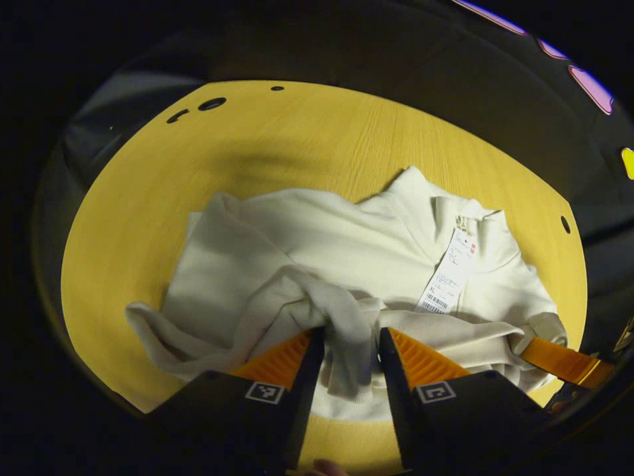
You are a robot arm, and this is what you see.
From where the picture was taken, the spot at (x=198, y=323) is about 14.7 cm away.
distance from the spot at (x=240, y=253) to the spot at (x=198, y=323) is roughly 8.0 cm
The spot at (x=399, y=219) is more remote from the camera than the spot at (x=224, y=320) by 5.7 cm.
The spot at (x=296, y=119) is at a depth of 29.1 cm.
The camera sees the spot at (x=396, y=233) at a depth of 20.2 cm.
